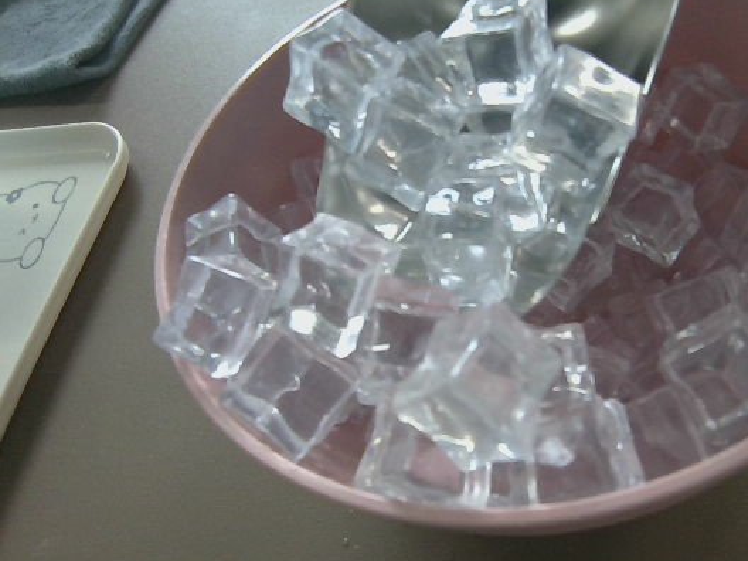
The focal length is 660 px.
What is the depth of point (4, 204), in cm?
36.2
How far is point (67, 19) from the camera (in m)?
0.44
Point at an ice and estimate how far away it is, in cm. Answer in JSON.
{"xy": [291, 391], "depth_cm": 15.9}
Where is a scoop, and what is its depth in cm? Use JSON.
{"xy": [609, 9], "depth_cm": 18.3}
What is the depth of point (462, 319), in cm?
13.6
